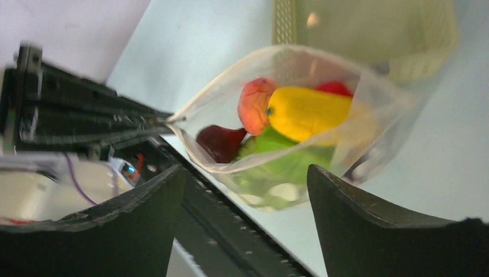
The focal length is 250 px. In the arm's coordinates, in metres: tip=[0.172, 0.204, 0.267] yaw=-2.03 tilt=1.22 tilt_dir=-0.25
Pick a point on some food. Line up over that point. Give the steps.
Food: at (219, 139)
Going straight down, the gripper lands at: (331, 193)
Offset right in the picture ≈ -0.083 m
Offset up in the picture ≈ 0.050 m
Picture right, in the arm's axes = (cos(yaw), sin(yaw)) = (cos(-2.03), sin(-2.03)) = (-0.443, -0.896)
Picture up, in the arm's axes = (-sin(yaw), cos(yaw)) = (0.896, -0.443)
Move = offset right · picture right + offset up · picture up = -0.083 · (-0.443, -0.896) + 0.050 · (0.896, -0.443) = (0.082, 0.052) m
Goal = tip + move = (0.172, 0.204) + (0.082, 0.052) = (0.254, 0.256) m
Length of the move = √(0.082² + 0.052²) = 0.097 m
Lined up already (within 0.02 m)? 0.097 ≥ 0.02, so no
